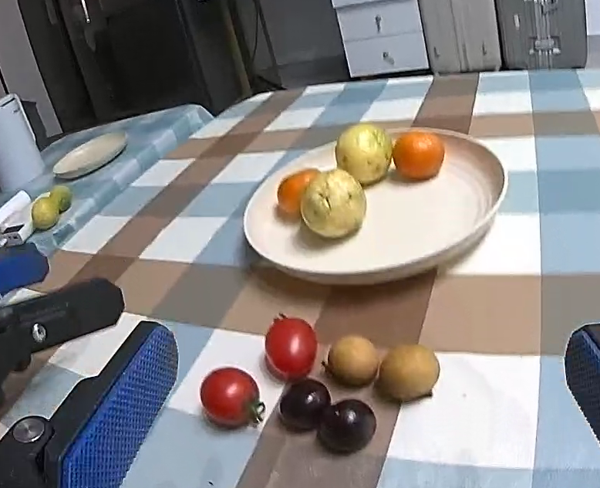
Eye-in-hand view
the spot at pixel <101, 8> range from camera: 226.2 centimeters
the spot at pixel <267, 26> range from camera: 254.4 centimeters
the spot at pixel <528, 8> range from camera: 159.4 centimeters
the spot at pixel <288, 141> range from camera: 55.6 centimeters
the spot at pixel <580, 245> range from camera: 27.3 centimeters
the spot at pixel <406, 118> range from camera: 52.5 centimeters
